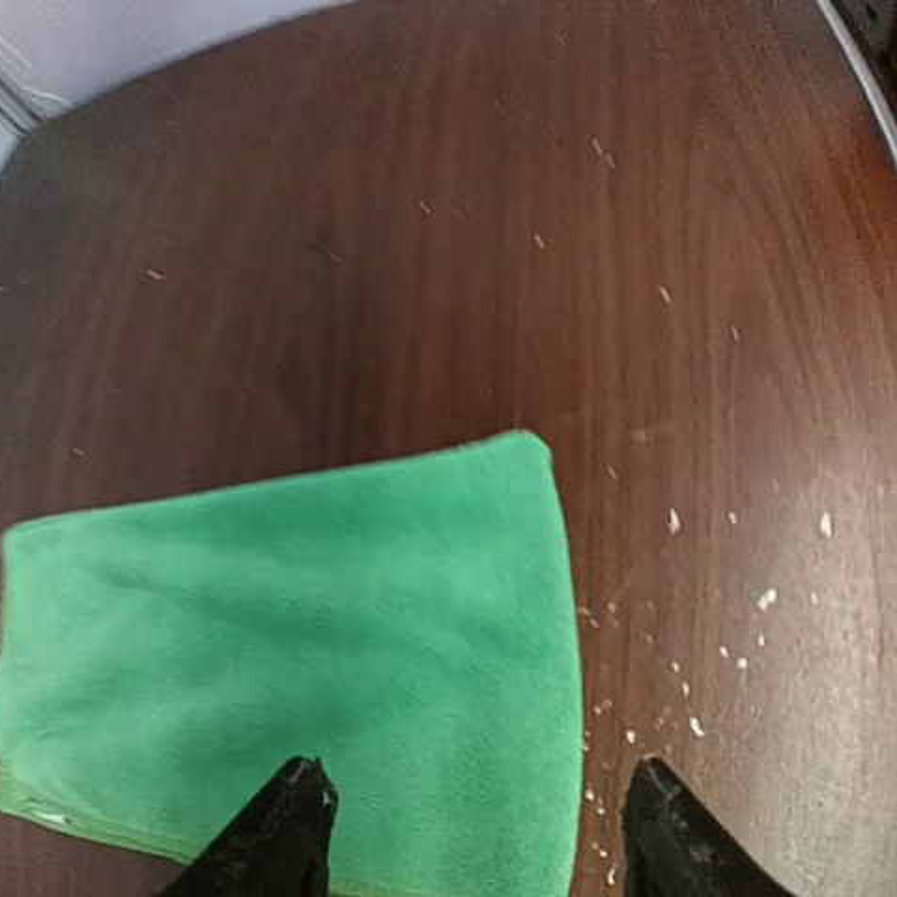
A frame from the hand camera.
State the lateral offset of the green towel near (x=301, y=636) with respect to the gripper tips. Reply in plain English. Should be 0.061 m left.
Is the green towel still farther away than 0.07 m along the line the tool tip is pointing? (Y/N) Y.
